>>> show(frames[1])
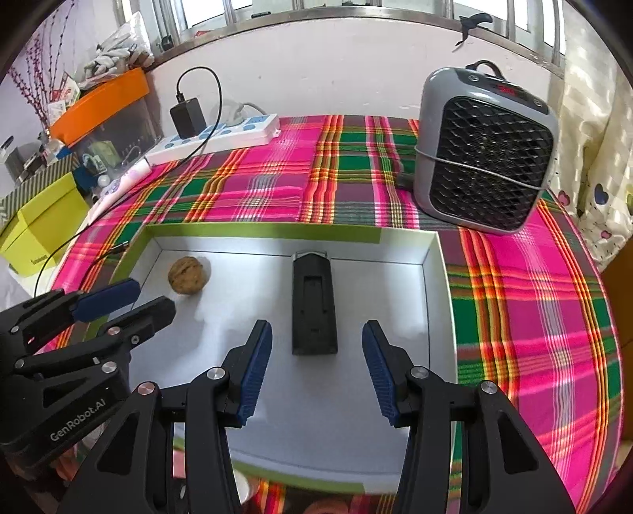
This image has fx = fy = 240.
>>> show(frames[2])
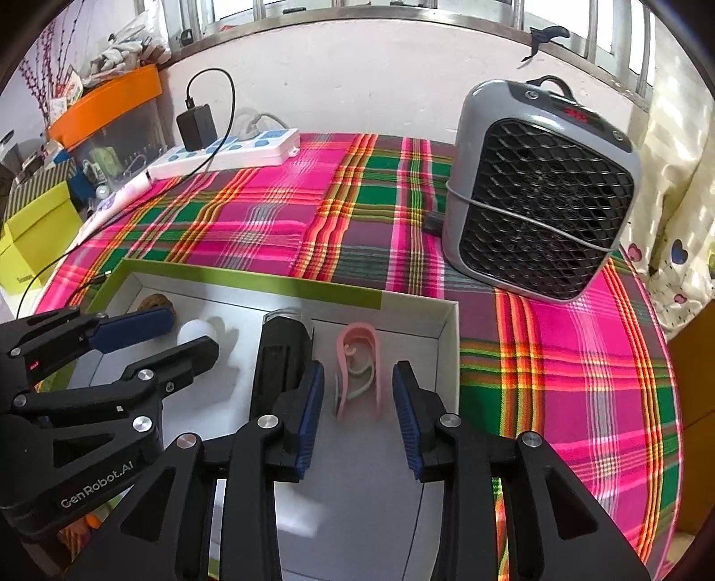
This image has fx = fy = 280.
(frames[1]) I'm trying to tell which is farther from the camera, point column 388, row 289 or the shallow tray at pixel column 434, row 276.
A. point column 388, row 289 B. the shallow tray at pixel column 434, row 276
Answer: A
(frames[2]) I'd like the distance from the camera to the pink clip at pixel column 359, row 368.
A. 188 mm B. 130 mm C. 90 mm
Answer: B
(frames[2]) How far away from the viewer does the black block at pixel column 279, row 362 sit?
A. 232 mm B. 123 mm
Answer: B
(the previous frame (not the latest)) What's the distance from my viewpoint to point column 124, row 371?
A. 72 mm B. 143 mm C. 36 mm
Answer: A
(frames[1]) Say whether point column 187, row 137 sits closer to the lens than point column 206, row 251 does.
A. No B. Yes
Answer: A
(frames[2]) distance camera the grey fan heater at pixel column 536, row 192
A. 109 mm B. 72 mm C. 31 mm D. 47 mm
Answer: A
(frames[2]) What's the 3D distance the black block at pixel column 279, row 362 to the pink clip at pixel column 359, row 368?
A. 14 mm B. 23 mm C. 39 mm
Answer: C
